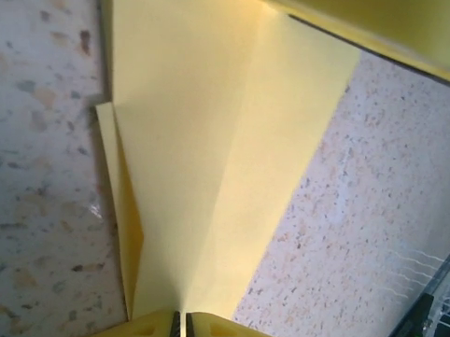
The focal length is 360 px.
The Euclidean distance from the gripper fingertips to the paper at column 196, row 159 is 4cm.
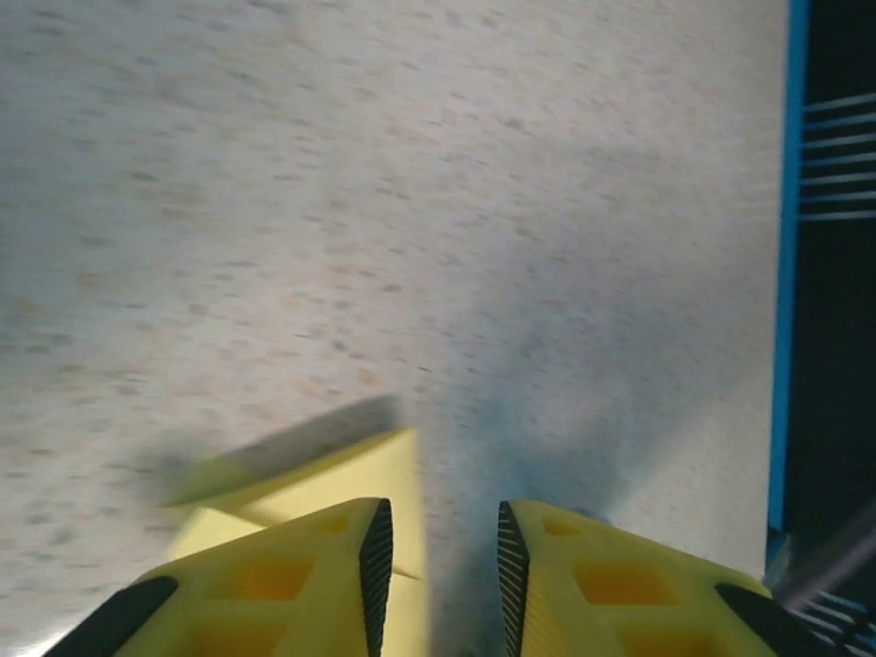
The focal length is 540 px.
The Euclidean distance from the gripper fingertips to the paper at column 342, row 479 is 8cm.
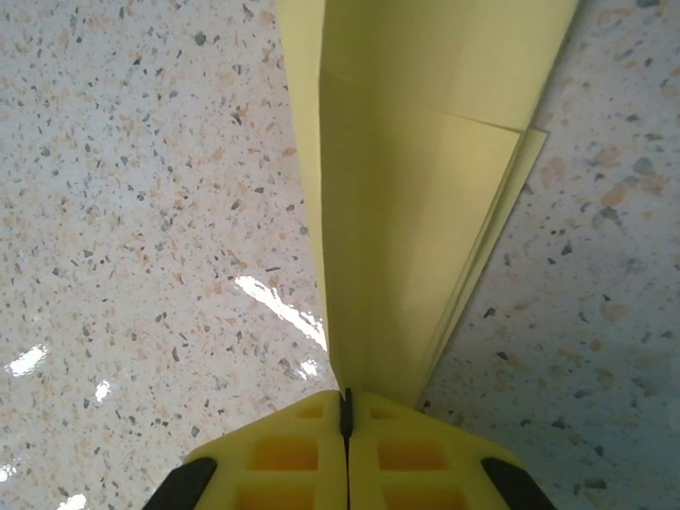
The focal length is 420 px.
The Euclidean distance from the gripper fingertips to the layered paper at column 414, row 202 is 5cm.
